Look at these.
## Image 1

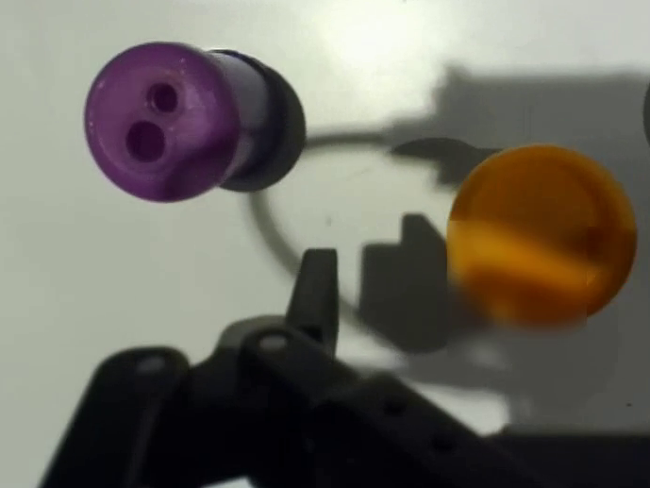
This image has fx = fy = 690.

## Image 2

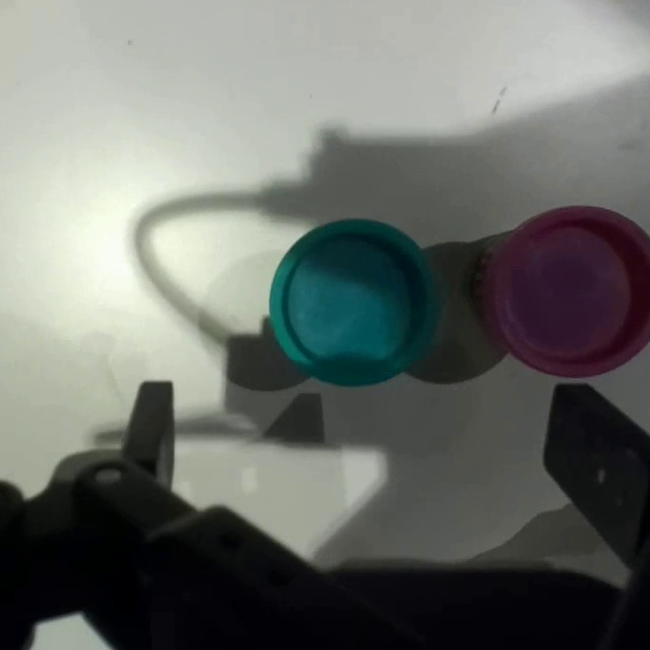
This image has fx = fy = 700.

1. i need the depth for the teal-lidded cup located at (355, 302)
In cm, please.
21.5 cm
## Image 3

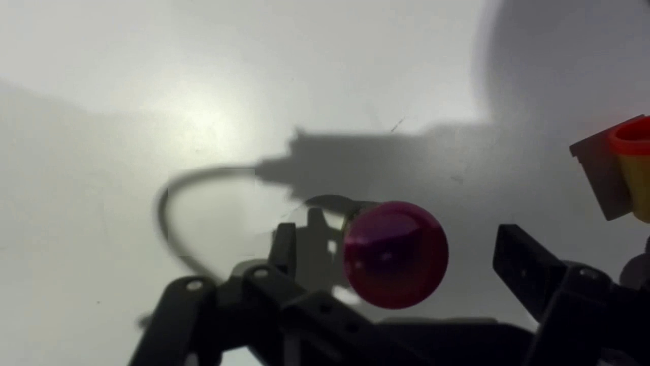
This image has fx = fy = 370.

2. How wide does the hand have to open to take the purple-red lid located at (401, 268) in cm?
5.2 cm
